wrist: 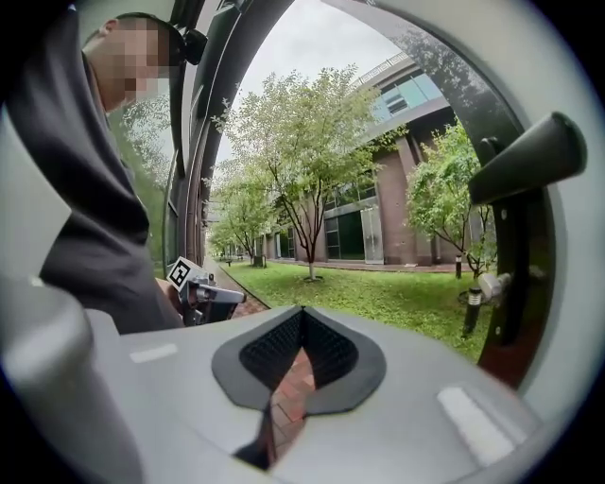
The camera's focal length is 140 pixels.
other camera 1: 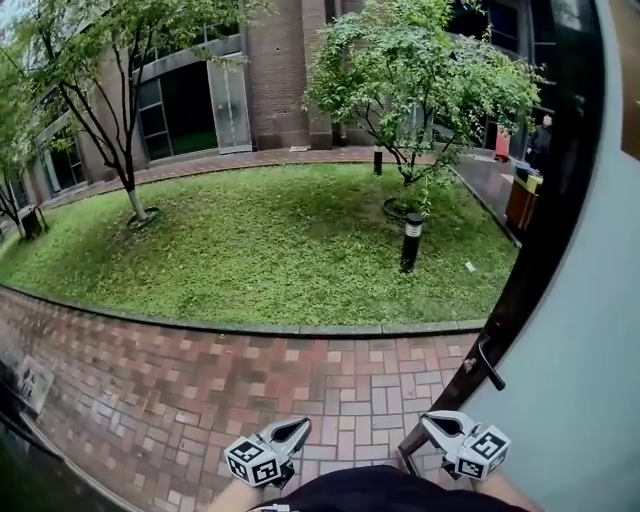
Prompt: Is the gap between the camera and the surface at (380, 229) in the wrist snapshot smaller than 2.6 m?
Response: nope

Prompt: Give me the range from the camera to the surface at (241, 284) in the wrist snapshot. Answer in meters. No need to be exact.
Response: 4.3 m.

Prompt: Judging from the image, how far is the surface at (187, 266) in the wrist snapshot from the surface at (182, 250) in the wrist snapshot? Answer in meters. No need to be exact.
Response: They're about 2.8 m apart.

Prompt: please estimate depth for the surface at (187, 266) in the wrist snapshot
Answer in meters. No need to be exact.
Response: Its depth is about 0.3 m.

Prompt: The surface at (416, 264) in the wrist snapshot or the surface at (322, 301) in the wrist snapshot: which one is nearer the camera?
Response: It looks like the surface at (322, 301) in the wrist snapshot is nearer.

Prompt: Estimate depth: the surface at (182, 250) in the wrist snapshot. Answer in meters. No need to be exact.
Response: About 2.2 m from the camera.

